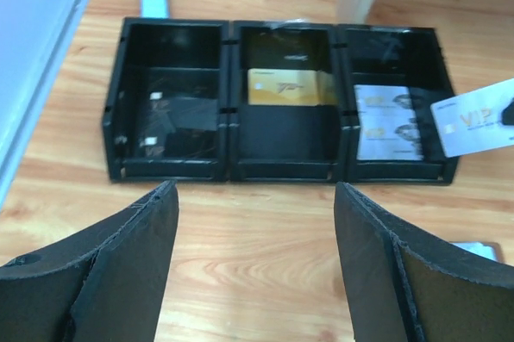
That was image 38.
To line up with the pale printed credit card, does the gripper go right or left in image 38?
Right

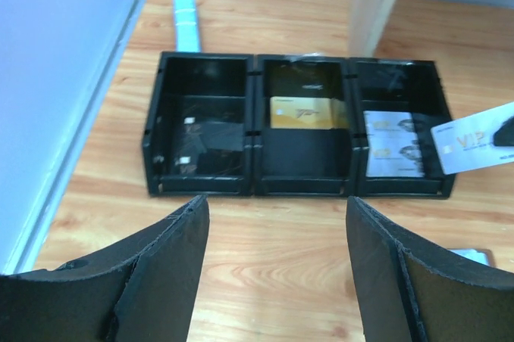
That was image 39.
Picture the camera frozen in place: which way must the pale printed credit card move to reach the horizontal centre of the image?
Left

